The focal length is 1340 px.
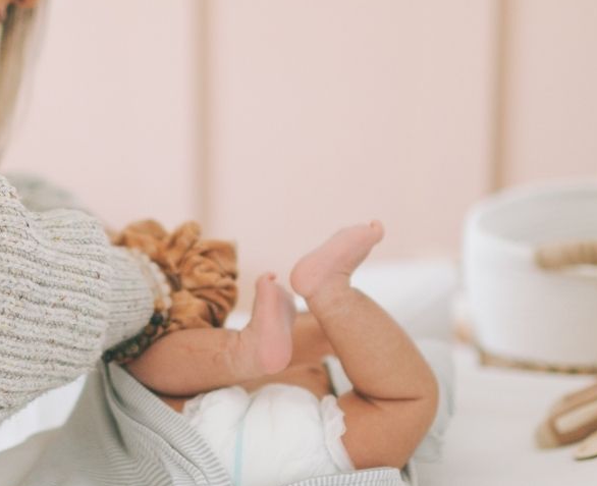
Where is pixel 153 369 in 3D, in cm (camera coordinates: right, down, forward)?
(-9, 7, 79)

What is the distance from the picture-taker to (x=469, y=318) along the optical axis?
5.38 feet

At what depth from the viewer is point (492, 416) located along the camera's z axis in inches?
39.6

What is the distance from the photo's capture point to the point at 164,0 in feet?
8.60

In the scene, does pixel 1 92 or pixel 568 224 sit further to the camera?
pixel 568 224

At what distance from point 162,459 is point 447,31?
183 centimetres

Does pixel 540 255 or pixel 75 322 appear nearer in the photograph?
pixel 75 322

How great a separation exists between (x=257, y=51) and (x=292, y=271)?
188 centimetres

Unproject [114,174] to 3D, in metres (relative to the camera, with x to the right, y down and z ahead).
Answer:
(-0.38, -0.14, 2.74)

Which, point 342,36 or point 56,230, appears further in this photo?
point 342,36

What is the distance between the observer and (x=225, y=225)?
2.69 m

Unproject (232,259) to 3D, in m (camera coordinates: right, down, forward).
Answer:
(-0.04, 0.01, 0.87)

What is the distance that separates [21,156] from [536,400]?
1919 millimetres

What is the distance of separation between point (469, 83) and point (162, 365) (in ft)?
5.79

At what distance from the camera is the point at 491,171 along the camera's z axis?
98.6 inches

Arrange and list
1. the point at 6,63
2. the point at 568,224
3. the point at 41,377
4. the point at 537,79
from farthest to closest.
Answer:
the point at 537,79 → the point at 568,224 → the point at 6,63 → the point at 41,377

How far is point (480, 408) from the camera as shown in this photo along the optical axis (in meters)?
1.03

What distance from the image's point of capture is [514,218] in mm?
1629

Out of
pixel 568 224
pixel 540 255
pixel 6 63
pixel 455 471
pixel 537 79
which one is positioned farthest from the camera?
pixel 537 79

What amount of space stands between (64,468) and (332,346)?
0.57 feet

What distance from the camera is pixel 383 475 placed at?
73 cm

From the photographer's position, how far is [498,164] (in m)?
2.51

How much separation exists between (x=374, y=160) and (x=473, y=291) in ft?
3.69
